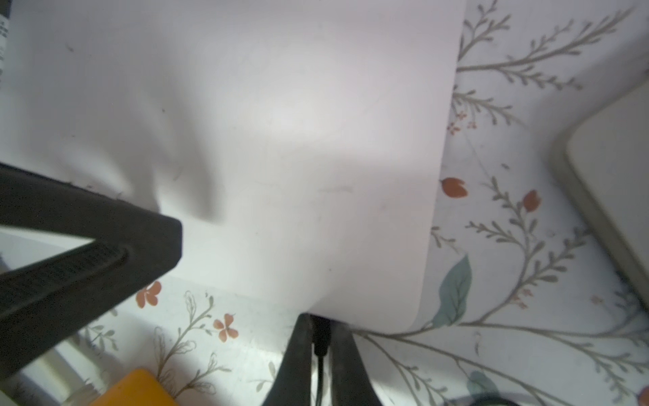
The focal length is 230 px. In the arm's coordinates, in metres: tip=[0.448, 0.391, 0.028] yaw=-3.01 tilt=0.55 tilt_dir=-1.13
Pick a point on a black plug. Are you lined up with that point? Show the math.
Black plug: pixel (320, 335)
Going straight down, the gripper lands at: (324, 325)
Error right in the image ≈ -0.002 m
Error up in the image ≈ -0.005 m
Image right, in the arm's axes = (cos(yaw), sin(yaw)) = (cos(-3.01), sin(-3.01)) = (-0.991, -0.131)
Image up, in the arm's axes = (-sin(yaw), cos(yaw)) = (0.131, -0.991)
Move = error right × image right + error up × image up = -0.002 × (-0.991, -0.131) + (-0.005) × (0.131, -0.991) = (0.001, 0.005) m
Goal = tip + move = (0.448, 0.391) + (0.001, 0.005) = (0.449, 0.396) m
Length of the move = √(0.001² + 0.005²) = 0.005 m
Lined up (within 0.02 m)? 0.005 < 0.02, so yes
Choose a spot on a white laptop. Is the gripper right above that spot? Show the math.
White laptop: pixel (280, 123)
Going straight down, the gripper lands at: (324, 325)
Error right in the image ≈ -0.013 m
Error up in the image ≈ 0.075 m
Image right, in the arm's axes = (cos(yaw), sin(yaw)) = (cos(-3.01), sin(-3.01)) = (-0.991, -0.131)
Image up, in the arm's axes = (-sin(yaw), cos(yaw)) = (0.131, -0.991)
Move = error right × image right + error up × image up = -0.013 × (-0.991, -0.131) + 0.075 × (0.131, -0.991) = (0.023, -0.073) m
Goal = tip + move = (0.448, 0.391) + (0.023, -0.073) = (0.471, 0.318) m
Length of the move = √(0.023² + (-0.073)²) = 0.077 m
Lined up (within 0.02 m)? 0.077 ≥ 0.02, so no
